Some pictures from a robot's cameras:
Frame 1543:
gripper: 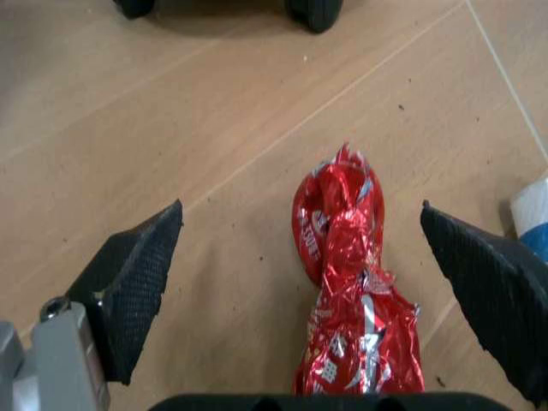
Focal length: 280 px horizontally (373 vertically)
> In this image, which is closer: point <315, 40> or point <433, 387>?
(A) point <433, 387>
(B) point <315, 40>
A
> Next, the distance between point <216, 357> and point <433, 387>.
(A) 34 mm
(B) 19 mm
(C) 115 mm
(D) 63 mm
C
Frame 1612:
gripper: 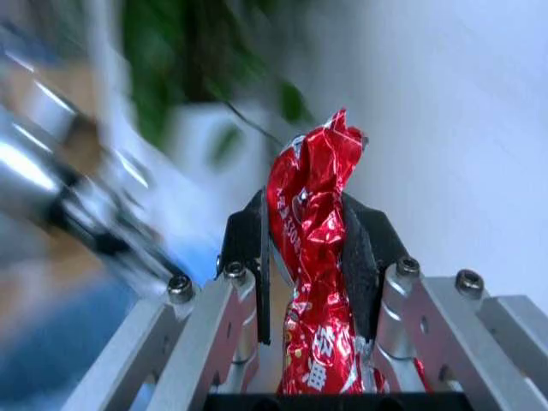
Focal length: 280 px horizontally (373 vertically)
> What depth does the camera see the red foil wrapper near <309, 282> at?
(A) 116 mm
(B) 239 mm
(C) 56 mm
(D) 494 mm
A
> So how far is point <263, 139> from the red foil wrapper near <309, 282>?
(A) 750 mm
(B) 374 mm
A
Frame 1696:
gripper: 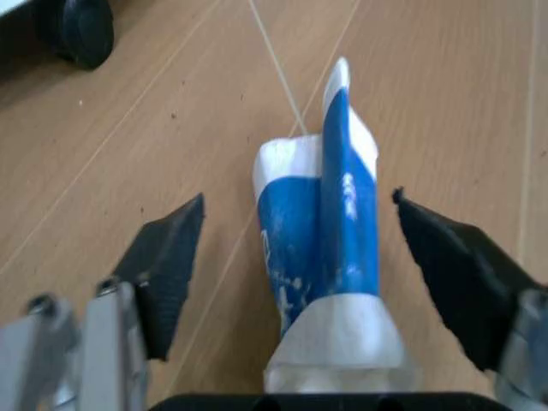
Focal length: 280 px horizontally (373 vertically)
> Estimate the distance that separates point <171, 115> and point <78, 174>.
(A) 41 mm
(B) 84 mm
B
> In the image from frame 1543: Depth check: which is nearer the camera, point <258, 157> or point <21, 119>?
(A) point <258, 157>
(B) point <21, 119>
A
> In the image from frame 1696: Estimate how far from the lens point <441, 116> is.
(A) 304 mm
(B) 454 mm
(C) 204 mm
C
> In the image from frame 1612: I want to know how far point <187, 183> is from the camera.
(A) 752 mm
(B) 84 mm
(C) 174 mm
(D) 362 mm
A
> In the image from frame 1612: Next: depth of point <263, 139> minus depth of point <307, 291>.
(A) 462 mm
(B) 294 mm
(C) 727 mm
C
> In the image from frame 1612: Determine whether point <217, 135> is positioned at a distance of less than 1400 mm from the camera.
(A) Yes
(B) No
A
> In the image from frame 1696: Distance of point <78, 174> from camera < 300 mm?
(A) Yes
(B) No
A
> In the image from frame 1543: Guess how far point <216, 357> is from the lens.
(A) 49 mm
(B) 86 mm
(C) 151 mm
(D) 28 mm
C
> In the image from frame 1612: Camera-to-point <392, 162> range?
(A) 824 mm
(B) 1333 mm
A
